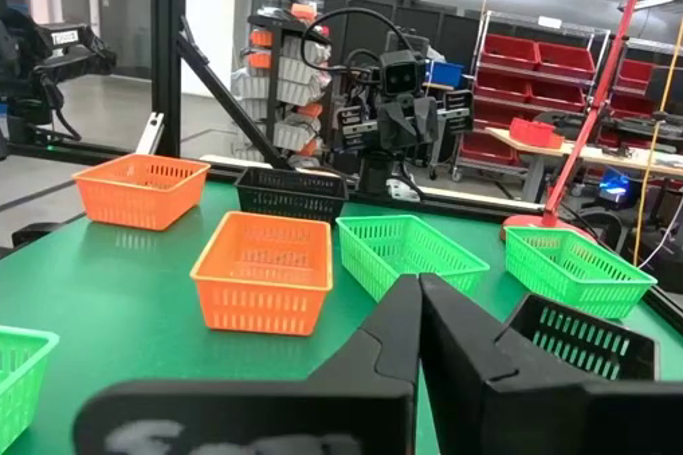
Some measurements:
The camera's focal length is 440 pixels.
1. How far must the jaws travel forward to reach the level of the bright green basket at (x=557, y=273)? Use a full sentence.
Along the gripper's pointing direction, the bright green basket at (x=557, y=273) lies ahead of the fingertips by 12.1 in.
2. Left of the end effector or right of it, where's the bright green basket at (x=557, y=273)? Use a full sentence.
From the hand's current position, the bright green basket at (x=557, y=273) is to the right.
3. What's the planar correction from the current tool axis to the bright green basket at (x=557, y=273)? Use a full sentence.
The sideways and vertical offset from the gripper's axis to the bright green basket at (x=557, y=273) is 7.1 in right and 6.2 in down.
